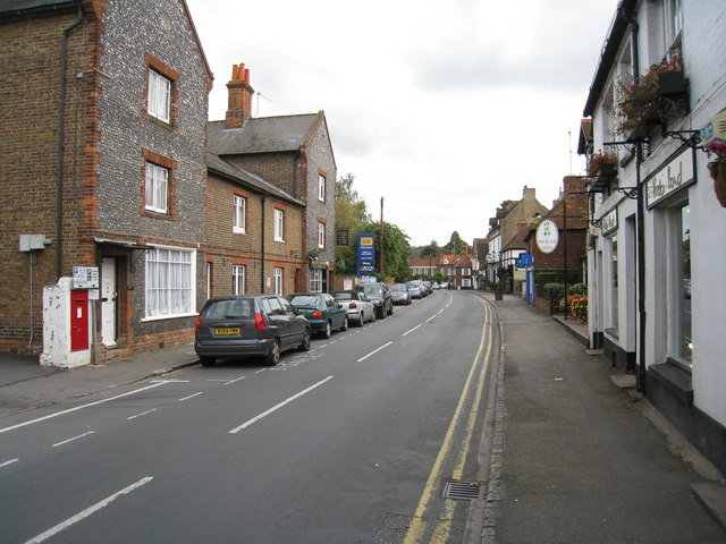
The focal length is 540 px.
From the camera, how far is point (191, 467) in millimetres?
5457

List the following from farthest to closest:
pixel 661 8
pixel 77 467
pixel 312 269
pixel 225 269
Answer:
1. pixel 312 269
2. pixel 225 269
3. pixel 661 8
4. pixel 77 467

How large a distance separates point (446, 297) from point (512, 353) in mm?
38355

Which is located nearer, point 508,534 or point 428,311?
point 508,534

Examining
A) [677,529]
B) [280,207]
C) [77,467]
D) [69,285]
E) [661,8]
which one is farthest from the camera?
[280,207]

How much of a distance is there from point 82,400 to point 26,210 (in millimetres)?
6081

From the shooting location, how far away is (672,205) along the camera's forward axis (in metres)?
7.37

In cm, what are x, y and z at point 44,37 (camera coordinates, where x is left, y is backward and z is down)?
(751, -1282, -553)

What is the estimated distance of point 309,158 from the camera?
28547mm

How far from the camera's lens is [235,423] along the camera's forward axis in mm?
7230

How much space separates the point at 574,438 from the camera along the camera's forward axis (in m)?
6.49

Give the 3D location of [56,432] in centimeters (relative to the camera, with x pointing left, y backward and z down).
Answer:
(394, -698, 206)

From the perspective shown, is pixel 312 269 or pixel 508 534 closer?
pixel 508 534

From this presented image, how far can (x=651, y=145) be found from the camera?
7.85 m

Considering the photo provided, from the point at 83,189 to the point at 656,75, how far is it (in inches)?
454

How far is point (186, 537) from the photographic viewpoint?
395 cm

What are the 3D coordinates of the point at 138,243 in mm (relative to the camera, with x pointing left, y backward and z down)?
(5732, -13906, -740)

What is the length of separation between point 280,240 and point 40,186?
13.1 metres

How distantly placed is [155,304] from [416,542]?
502 inches

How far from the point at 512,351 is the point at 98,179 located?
11.2 m

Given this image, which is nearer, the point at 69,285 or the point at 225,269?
the point at 69,285

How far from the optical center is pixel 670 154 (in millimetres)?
6734

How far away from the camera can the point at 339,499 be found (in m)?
4.70
